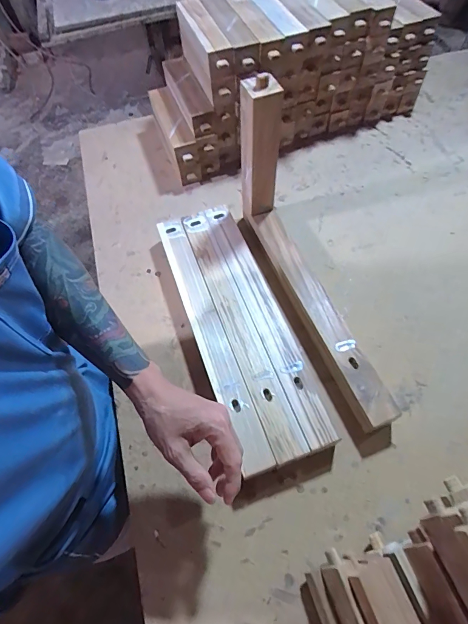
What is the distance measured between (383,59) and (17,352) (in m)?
0.845

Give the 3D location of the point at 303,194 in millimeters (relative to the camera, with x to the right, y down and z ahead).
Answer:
(146, -245, 753)

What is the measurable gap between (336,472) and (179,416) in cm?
25.8

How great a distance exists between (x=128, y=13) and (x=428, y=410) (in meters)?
1.923

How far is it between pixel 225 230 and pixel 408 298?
33.7 centimetres

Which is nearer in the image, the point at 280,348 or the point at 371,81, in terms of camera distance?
the point at 280,348

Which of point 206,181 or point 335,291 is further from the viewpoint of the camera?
point 206,181

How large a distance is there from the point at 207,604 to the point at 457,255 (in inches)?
25.87

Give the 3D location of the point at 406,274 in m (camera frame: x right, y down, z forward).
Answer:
(0.303, -0.065, 0.630)

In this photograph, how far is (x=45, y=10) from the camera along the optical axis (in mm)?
1651

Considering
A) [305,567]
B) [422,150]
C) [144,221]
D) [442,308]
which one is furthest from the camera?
[422,150]

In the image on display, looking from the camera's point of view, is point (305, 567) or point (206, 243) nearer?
point (305, 567)

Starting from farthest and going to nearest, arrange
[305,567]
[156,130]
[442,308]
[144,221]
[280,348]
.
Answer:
[156,130]
[144,221]
[442,308]
[280,348]
[305,567]

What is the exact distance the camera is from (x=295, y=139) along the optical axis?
32.90 inches

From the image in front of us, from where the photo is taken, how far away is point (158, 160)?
33.05 inches

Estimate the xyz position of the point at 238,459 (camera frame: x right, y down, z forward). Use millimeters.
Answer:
(5, 147, 359)

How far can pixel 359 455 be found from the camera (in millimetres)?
500

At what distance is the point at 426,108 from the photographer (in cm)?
85.4

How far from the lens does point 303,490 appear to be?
1.566 feet

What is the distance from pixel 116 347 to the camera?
378mm

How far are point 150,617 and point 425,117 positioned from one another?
1076 millimetres

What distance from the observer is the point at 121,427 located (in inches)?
20.99

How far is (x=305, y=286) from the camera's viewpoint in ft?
1.913
